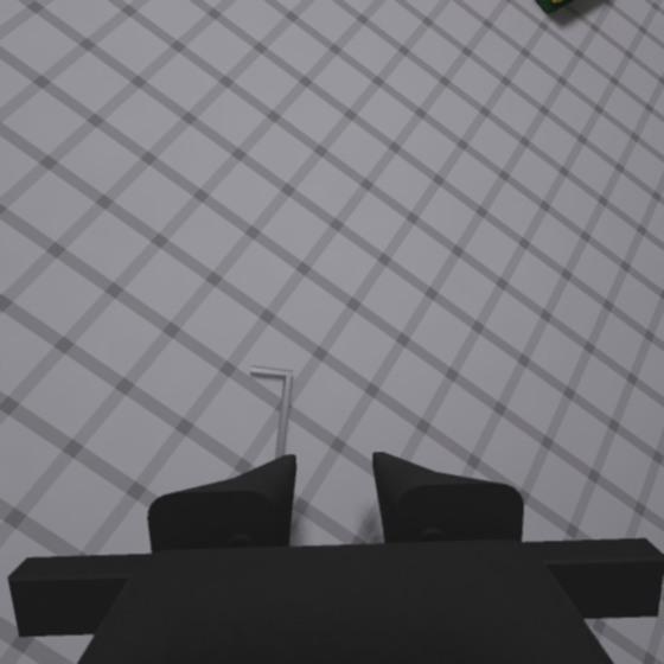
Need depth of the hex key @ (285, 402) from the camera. Depth: 6.5 inches.
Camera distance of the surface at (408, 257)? Maybe 7.6 inches.
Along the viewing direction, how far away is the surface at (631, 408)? Maybe 7.9 inches.
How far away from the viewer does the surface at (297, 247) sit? Roughly 7.2 inches from the viewpoint.
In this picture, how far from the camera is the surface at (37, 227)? Somewhere near 6.4 inches.
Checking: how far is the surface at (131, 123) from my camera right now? I'd say 7.1 inches.
